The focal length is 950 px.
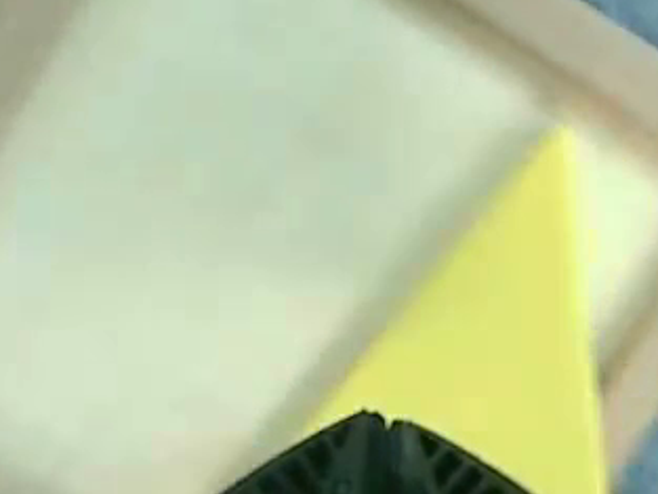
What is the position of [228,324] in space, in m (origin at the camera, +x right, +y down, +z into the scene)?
(-0.016, 0.012, 0.152)

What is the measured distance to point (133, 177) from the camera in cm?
15.2

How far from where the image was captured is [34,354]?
0.153m

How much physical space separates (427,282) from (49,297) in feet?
0.191

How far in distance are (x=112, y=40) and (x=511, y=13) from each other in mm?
61

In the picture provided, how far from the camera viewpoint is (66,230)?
0.152m

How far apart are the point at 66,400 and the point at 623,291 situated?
0.089m

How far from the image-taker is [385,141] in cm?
14.9

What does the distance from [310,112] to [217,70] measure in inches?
0.61

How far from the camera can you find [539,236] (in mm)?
139

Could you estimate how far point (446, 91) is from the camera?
0.483 feet

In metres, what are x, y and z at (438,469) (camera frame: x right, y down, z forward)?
(0.012, 0.025, 0.107)

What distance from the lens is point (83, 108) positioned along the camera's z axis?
0.498 ft

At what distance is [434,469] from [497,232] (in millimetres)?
47

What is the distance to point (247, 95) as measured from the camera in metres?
0.150

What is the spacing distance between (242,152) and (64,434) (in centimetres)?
5.2

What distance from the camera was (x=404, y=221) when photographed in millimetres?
149

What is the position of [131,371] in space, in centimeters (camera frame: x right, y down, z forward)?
(-3.1, 1.9, 15.3)
